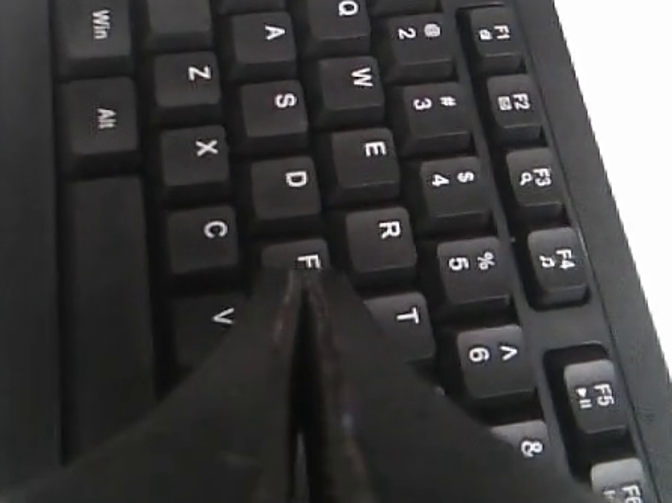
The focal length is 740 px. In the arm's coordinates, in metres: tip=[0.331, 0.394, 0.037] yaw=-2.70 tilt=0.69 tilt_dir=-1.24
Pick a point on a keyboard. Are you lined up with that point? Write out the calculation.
Keyboard: at (113, 51)
Where the gripper would land if it went straight down: (282, 373)
Error right in the image ≈ -0.040 m
Error up in the image ≈ 0.071 m
Image right, in the arm's axes = (cos(yaw), sin(yaw)) = (cos(-2.70), sin(-2.70)) = (-0.904, -0.427)
Image up, in the arm's axes = (-sin(yaw), cos(yaw)) = (0.427, -0.904)
Move = error right * image right + error up * image up = -0.040 * (-0.904, -0.427) + 0.071 * (0.427, -0.904) = (0.066, -0.047) m
Target = tip + move = (0.331, 0.394) + (0.066, -0.047) = (0.397, 0.347) m
Length of the move = sqrt(0.066^2 + (-0.047)^2) = 0.081 m
Lined up (within 0.02 m)? 0.081 >= 0.02, so no
